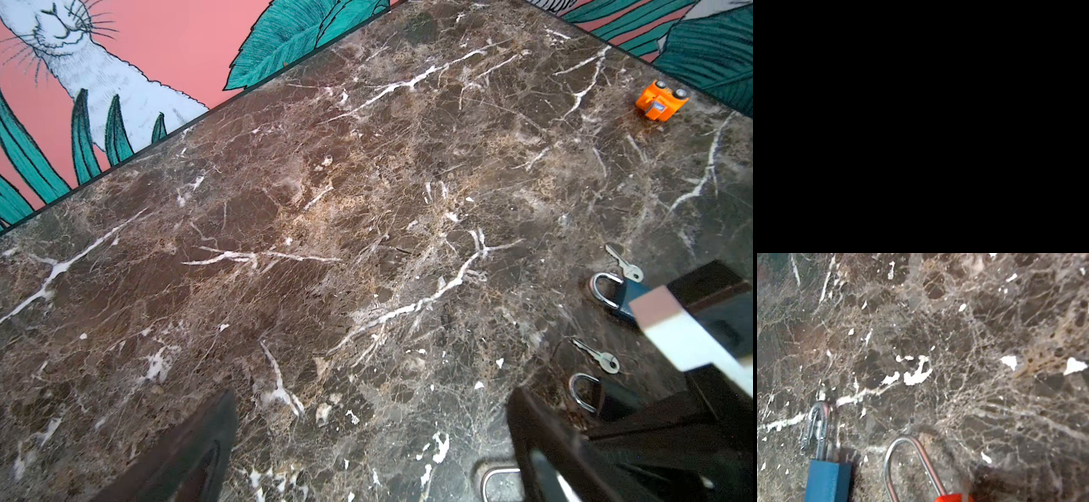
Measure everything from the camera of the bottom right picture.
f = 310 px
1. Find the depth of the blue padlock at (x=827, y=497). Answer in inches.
7.2 in
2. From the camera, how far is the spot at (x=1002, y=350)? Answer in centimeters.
13.4 cm
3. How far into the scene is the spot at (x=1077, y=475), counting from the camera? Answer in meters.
0.102 m
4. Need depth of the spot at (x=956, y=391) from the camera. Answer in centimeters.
14.8 cm
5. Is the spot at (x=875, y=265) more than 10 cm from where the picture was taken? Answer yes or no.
yes
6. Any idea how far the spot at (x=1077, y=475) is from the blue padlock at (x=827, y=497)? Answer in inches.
5.4 in
